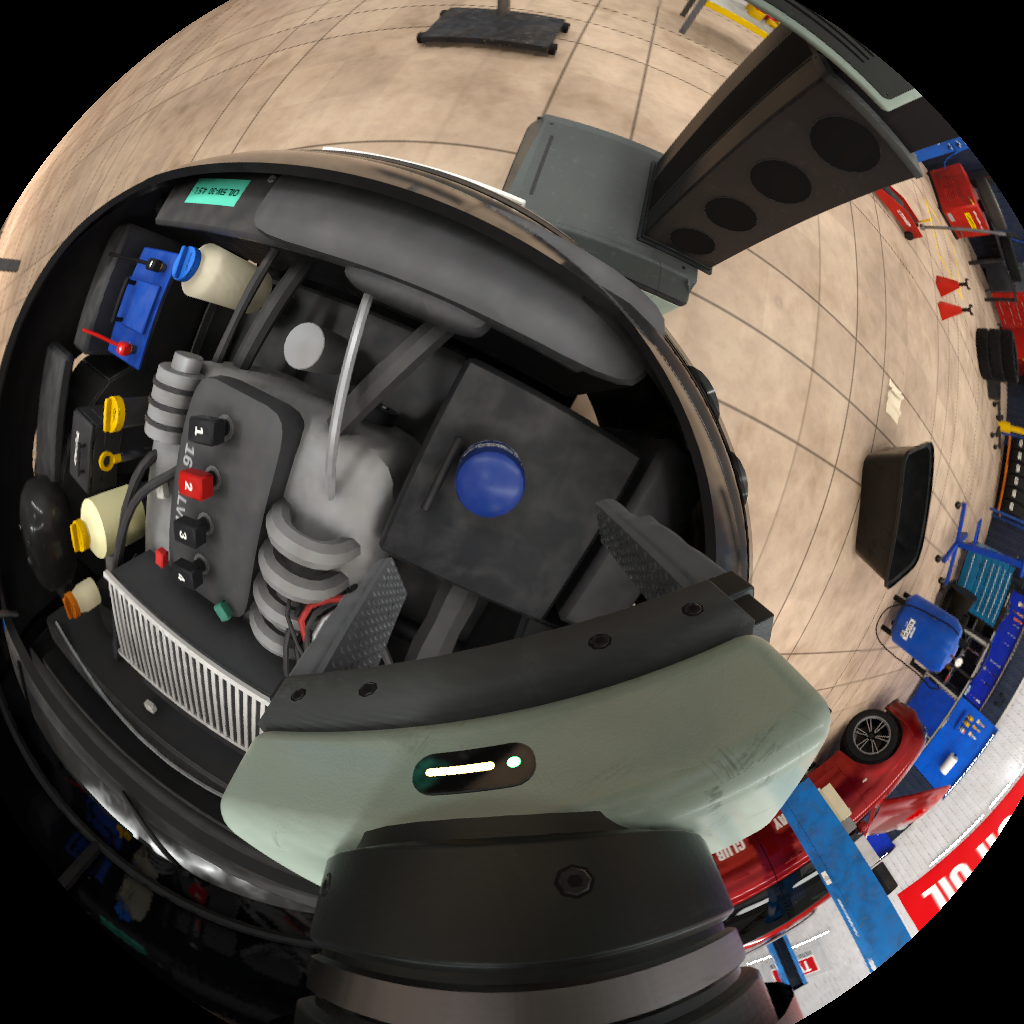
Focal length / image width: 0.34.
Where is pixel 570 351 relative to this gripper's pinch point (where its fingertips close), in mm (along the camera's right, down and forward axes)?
(68, -186, 149)

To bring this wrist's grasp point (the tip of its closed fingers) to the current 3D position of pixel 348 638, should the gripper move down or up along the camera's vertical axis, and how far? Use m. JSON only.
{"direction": "down", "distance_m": 0.026}

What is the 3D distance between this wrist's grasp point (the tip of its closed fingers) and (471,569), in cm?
28.8

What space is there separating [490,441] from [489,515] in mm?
100

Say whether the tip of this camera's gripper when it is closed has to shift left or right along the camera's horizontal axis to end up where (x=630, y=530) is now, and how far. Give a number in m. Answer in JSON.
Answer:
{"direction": "right", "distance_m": 0.055}

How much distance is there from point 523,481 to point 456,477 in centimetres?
6.8

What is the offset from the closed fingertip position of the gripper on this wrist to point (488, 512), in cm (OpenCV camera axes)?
(-1.6, -2.0, 17.3)

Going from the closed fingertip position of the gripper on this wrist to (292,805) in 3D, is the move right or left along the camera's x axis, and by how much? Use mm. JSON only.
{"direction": "left", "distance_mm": 28}

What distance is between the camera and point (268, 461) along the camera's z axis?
0.369m

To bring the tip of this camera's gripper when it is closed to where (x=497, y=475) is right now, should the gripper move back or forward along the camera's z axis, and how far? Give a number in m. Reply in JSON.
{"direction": "forward", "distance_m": 0.162}

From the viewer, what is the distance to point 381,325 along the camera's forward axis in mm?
654

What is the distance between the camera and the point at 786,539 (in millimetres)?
1211

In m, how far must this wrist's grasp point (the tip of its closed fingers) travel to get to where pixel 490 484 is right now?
0.171

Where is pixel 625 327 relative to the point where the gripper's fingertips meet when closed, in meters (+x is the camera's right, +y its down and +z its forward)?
(0.120, -0.203, 0.119)

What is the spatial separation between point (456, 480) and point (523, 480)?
68 mm

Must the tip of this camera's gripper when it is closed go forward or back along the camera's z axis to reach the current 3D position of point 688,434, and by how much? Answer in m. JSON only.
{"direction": "forward", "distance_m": 0.114}

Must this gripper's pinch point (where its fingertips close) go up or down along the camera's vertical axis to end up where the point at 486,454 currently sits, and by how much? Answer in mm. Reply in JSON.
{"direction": "up", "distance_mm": 77}

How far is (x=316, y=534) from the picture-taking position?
17.70 inches

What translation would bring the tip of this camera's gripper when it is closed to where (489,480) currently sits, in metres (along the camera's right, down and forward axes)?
(-0.014, -0.052, 0.162)

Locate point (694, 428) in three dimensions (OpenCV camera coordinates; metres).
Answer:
(0.169, -0.078, 0.291)
